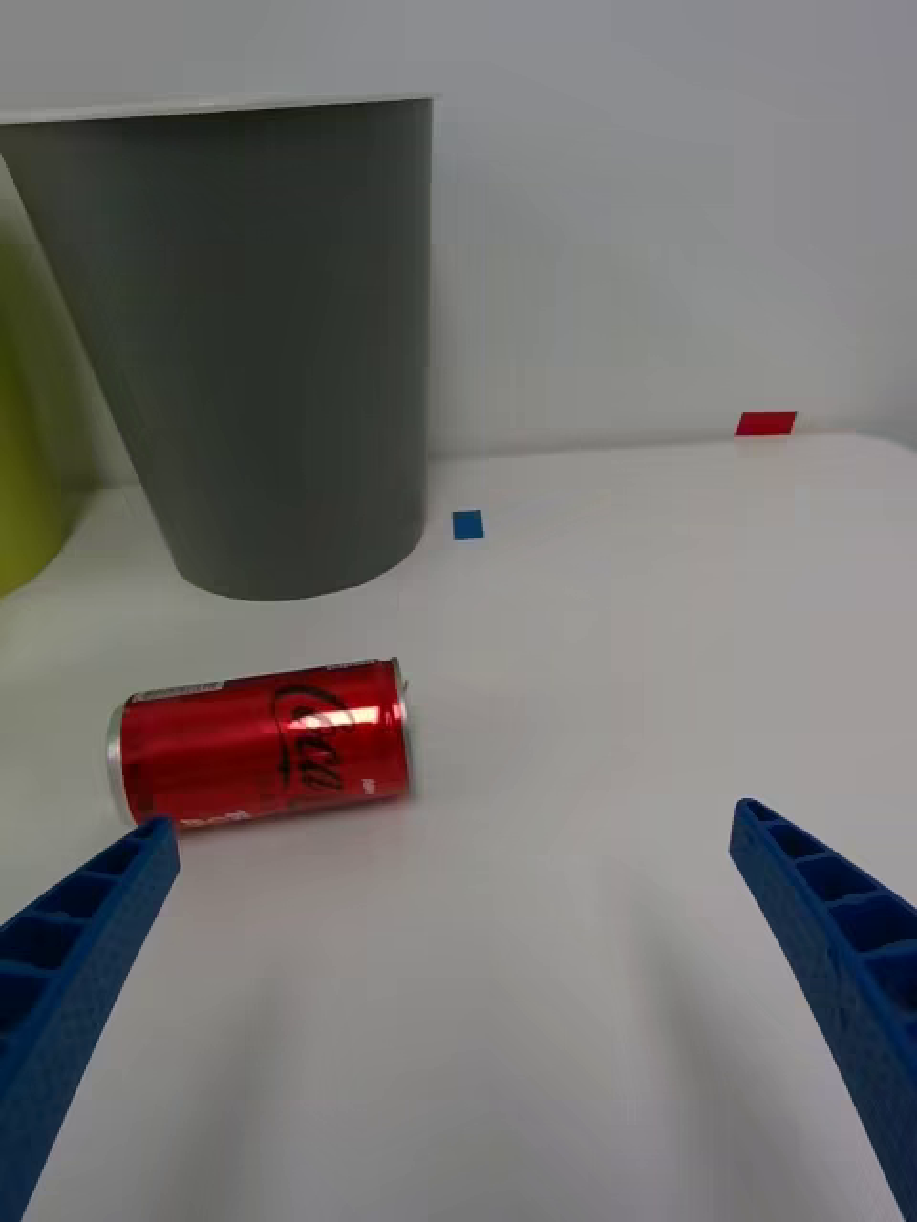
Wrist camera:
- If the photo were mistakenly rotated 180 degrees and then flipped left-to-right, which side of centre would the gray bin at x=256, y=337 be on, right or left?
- Left
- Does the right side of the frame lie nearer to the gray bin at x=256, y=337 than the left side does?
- No
